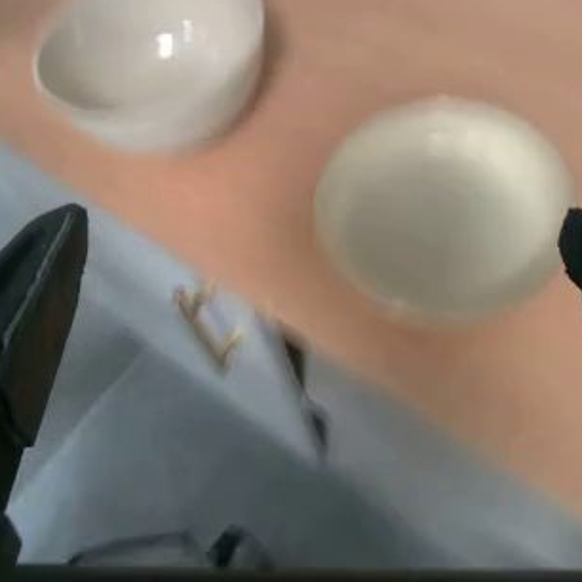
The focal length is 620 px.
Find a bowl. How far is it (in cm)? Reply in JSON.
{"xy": [153, 42], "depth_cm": 46.2}
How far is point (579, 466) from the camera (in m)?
0.288
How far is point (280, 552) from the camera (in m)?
0.948
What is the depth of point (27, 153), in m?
0.474
